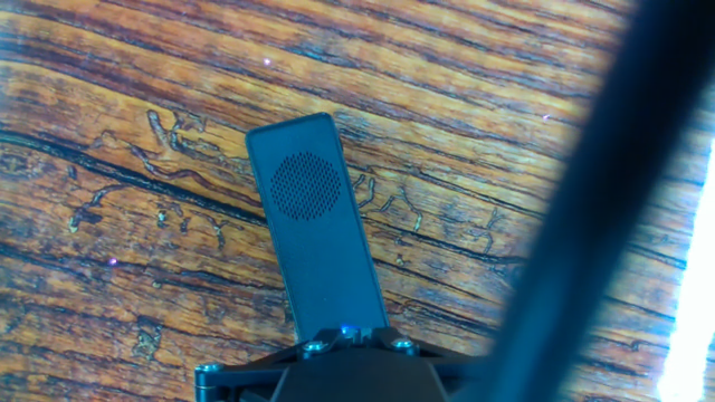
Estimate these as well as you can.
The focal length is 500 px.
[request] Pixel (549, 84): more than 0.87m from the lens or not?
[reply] no
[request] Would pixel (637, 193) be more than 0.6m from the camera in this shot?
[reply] no
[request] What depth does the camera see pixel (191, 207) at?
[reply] approximately 0.380m
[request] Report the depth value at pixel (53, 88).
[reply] approximately 0.375m
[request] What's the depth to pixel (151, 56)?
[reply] approximately 0.378m
